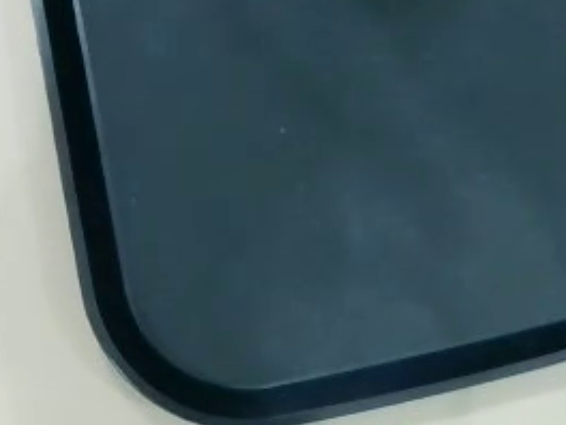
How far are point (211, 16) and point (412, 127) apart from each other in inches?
3.52

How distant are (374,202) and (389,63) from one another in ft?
0.184

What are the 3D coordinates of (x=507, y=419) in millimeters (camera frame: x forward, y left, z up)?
(291, -90, -79)

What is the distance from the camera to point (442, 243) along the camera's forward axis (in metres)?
0.294

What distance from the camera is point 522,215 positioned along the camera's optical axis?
30.0cm

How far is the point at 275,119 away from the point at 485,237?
0.305ft

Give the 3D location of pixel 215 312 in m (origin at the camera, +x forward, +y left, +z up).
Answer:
(0.281, 0.024, -0.036)

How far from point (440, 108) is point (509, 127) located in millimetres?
30

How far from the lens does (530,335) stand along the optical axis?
292 mm

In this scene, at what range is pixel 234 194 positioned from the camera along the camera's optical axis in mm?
288

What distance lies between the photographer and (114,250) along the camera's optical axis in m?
0.279

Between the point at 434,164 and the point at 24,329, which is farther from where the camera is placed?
the point at 434,164

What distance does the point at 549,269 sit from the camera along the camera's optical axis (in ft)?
0.978

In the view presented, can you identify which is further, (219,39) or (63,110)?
(219,39)

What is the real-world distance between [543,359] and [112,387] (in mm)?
162

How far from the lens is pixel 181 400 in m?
0.266

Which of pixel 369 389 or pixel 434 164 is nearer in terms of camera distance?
pixel 369 389

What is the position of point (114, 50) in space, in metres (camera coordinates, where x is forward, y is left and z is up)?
(0.291, 0.064, 0.063)

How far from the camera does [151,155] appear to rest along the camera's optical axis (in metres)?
0.286

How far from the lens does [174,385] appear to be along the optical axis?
26.9 centimetres

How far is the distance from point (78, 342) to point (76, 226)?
0.045 m
